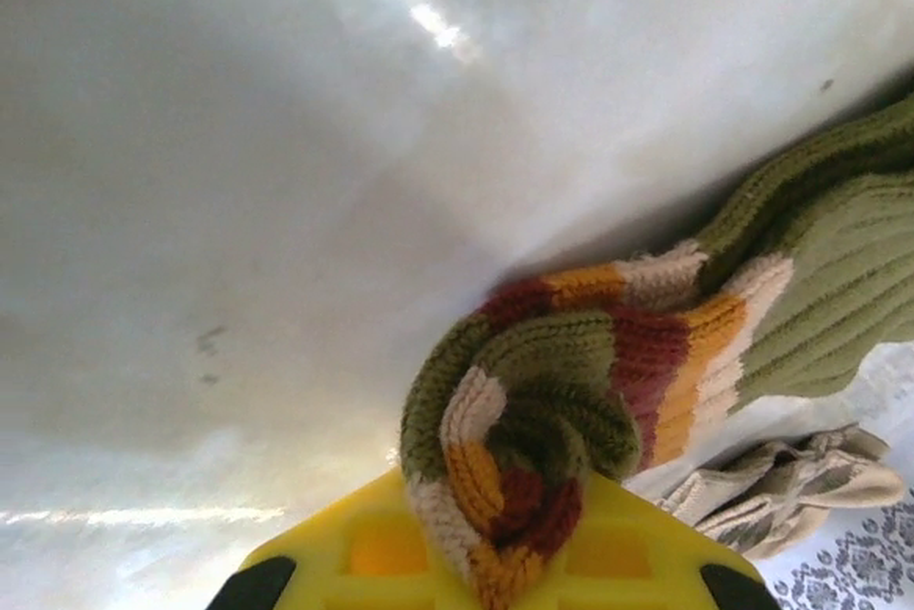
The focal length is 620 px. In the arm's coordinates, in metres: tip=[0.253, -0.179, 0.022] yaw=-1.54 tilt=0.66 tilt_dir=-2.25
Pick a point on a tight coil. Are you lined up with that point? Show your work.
Tight coil: pixel (525, 430)
Going straight down, the gripper lands at: (462, 434)
Gap right in the picture ~ 0.004 m
Gap up in the picture ~ 0.021 m
Picture right, in the arm's axes = (cos(yaw), sin(yaw)) = (cos(-1.54), sin(-1.54)) = (0.031, -1.000)
Picture up, in the arm's axes = (-sin(yaw), cos(yaw)) = (1.000, 0.031)
Move = gap right * picture right + gap up * picture up = 0.004 * (0.031, -1.000) + 0.021 * (1.000, 0.031) = (0.021, -0.003) m
Goal = tip + move = (0.253, -0.179) + (0.021, -0.003) = (0.274, -0.182) m
Distance to move = sqrt(0.021**2 + (-0.003)**2) = 0.021 m
Lined up (within 0.02 m)? 0.021 >= 0.02, so no
